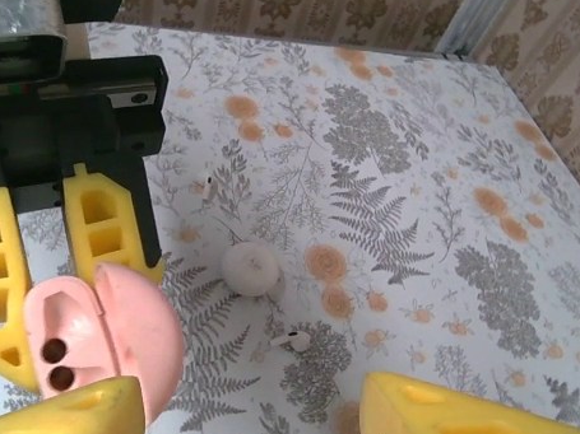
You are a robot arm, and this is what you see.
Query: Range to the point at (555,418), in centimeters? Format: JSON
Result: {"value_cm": 44.0}
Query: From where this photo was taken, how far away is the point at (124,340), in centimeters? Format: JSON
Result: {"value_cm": 13.3}
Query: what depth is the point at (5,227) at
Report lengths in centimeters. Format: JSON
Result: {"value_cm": 13.8}
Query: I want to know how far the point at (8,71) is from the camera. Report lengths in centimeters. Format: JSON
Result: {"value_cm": 12.1}
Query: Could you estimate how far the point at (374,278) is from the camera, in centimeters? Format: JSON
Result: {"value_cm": 47.6}
